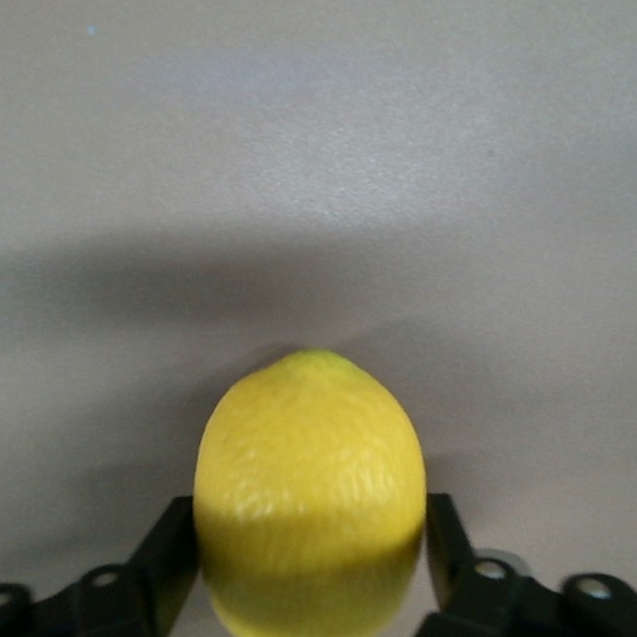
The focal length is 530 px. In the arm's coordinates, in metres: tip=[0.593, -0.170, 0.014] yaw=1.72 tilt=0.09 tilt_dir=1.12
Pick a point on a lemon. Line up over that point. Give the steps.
Lemon: at (309, 490)
Where the gripper would land: (312, 513)
Gap right in the image ≈ -0.001 m
Gap up in the image ≈ 0.027 m
Image right, in the arm's axes = (cos(yaw), sin(yaw)) = (cos(1.72), sin(1.72)) = (-0.149, 0.989)
Image up, in the arm's axes = (-sin(yaw), cos(yaw)) = (-0.989, -0.149)
Move = gap right × image right + gap up × image up = -0.001 × (-0.149, 0.989) + 0.027 × (-0.989, -0.149) = (-0.027, -0.005) m
Goal = tip + move = (0.593, -0.170) + (-0.027, -0.005) = (0.566, -0.175) m
Length of the move = √((-0.027)² + (-0.005)²) = 0.027 m
Lined up to begin with (within 0.02 m)? 0.027 ≥ 0.02, so no
